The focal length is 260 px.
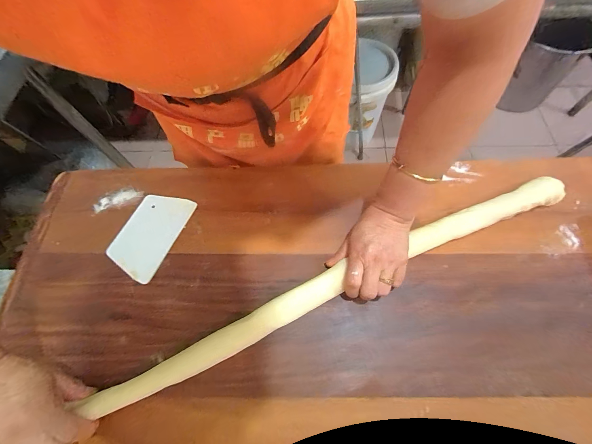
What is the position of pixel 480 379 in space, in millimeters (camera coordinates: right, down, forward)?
(236, 201, 335)

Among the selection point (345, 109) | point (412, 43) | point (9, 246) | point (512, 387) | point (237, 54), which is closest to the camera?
point (237, 54)

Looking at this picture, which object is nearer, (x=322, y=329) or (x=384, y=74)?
(x=322, y=329)

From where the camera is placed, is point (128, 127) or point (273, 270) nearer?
point (273, 270)

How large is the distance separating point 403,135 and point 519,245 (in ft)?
0.93

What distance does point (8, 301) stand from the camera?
40.3 cm

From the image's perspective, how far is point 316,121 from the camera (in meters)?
0.46

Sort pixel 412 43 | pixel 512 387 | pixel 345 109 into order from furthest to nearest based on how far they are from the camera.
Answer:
pixel 412 43
pixel 345 109
pixel 512 387

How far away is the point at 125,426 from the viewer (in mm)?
329

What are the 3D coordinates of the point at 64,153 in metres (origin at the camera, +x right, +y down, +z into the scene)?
(-1.021, -0.302, 1.153)

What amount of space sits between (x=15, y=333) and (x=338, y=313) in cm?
46.0

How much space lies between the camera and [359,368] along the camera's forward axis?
346 mm

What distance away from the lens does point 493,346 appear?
0.35m

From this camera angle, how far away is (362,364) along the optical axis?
1.141 ft

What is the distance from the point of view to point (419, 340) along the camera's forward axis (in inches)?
14.06

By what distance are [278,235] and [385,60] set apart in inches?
37.21

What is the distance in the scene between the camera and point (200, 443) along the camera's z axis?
1.059ft

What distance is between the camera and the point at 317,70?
0.35 meters

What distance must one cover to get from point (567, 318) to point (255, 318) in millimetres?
419

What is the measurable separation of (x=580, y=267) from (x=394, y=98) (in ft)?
4.13

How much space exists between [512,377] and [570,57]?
5.201 ft

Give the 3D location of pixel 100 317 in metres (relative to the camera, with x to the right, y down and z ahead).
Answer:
(-0.292, 0.143, 0.392)

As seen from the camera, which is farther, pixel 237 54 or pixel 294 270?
pixel 294 270
